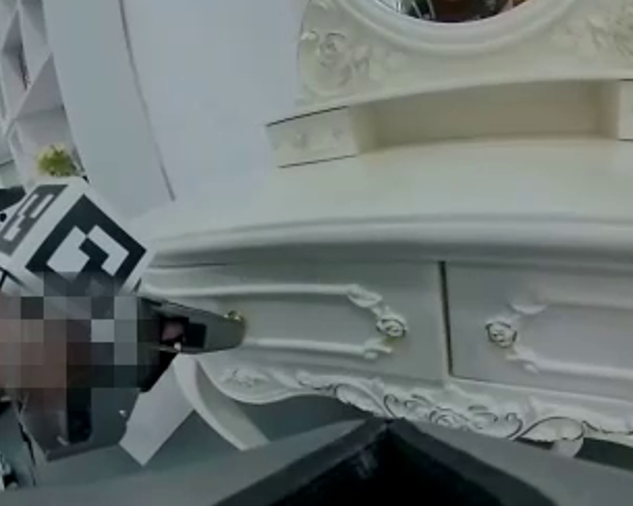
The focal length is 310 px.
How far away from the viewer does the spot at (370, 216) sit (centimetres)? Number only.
20.2

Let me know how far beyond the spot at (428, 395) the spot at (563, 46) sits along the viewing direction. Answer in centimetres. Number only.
7.1

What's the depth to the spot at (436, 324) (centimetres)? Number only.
22.5

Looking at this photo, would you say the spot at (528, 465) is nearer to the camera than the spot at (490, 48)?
Yes

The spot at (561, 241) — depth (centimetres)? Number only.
13.1

